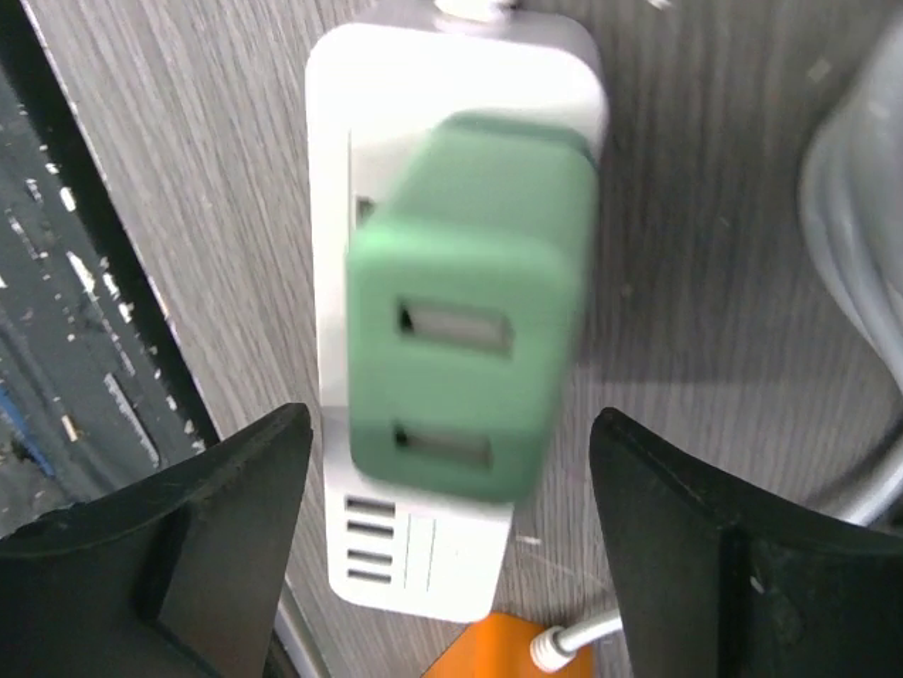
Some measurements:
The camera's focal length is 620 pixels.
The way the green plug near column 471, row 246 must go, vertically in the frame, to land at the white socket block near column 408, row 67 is up.
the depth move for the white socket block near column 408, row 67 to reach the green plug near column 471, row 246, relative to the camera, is closer
